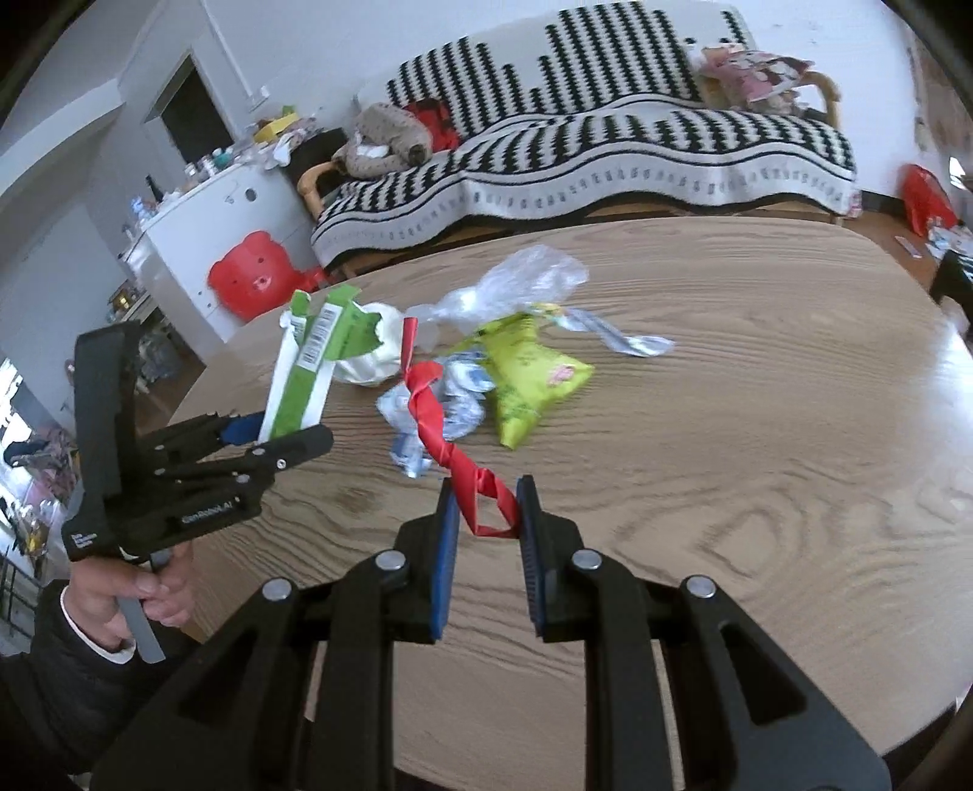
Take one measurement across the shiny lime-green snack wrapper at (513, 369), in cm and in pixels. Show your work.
Actual size ≈ 7.6 cm
Edge pixels: (477, 330), (548, 407)
Size in pixels = √((548 − 477)² + (407 − 330)²) = 105 px
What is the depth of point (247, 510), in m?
0.142
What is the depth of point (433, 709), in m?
0.147
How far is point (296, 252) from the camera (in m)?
1.473
